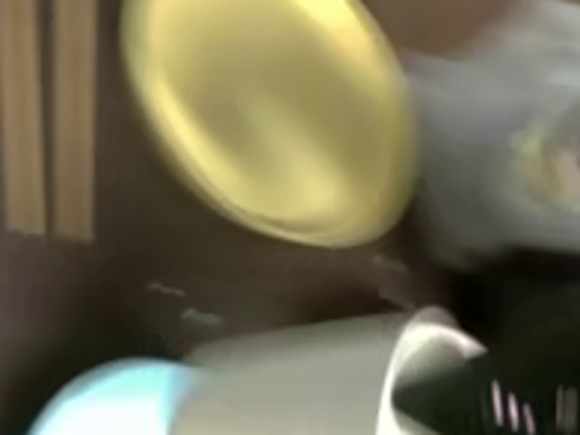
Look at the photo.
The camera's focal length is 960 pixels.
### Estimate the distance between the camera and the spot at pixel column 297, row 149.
About 53.2 cm from the camera.

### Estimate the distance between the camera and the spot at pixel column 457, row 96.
About 59.7 cm from the camera.

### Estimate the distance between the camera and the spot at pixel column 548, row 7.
About 57.4 cm from the camera.

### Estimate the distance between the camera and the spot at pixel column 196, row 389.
About 37.5 cm from the camera.

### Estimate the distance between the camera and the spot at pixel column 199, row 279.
About 46.4 cm from the camera.

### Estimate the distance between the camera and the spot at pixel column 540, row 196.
About 55.5 cm from the camera.

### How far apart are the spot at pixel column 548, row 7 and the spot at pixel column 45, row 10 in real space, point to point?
The distance is about 29.6 cm.

